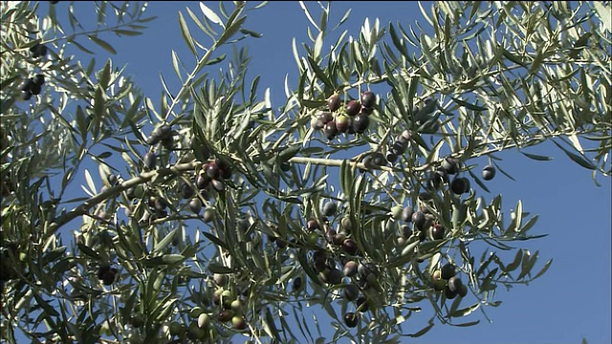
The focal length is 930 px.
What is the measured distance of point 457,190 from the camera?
2590mm

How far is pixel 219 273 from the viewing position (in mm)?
2672

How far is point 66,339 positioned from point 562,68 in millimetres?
1666

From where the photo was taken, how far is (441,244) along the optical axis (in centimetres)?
246

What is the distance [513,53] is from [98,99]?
3.95ft

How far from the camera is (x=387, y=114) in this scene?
2639 mm

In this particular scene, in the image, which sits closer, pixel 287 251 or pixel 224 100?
pixel 224 100

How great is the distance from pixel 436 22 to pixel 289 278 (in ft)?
2.82

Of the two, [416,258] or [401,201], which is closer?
[416,258]

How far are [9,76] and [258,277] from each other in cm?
116

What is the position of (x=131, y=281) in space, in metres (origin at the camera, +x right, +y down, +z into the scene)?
(-0.57, 0.36, 3.04)

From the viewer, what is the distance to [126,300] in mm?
2602

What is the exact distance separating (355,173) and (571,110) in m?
0.64

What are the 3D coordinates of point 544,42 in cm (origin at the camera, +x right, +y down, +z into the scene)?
(70, -38, 272)

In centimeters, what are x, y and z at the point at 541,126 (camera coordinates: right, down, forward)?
(65, -13, 259)

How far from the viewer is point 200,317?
8.57ft

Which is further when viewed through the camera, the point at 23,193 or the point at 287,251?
the point at 287,251

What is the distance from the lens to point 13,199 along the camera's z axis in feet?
9.15

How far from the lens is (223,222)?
2590 mm

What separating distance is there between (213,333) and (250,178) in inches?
20.7

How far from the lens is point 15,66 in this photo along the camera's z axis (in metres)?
3.23
